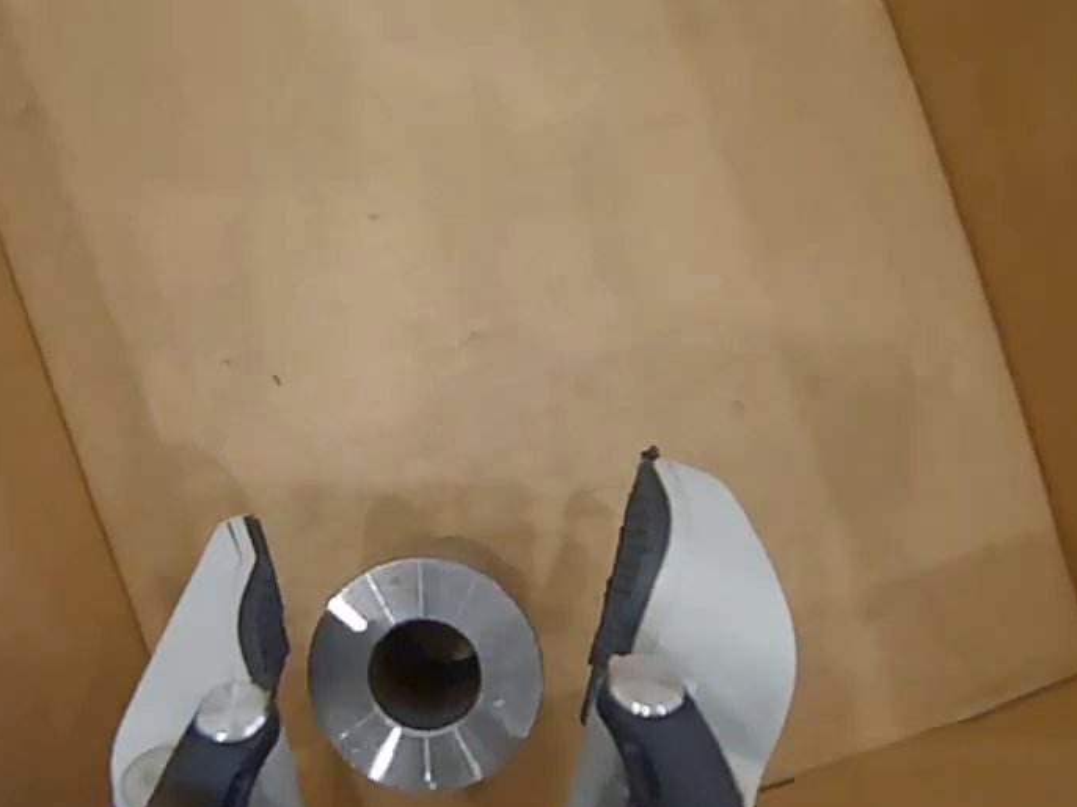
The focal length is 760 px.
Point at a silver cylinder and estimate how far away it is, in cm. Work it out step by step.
Position in the image: (426, 663)
Endpoints: (425, 558), (425, 790)
Span in the image = 790 - 558 = 232 px
Real span ≈ 3.5 cm
Depth = focal length · real span / span in the image = 760 · 3.5 / 232 = 11.5 cm
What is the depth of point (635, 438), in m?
0.163
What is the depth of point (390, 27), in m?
0.162
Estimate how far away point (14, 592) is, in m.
0.135
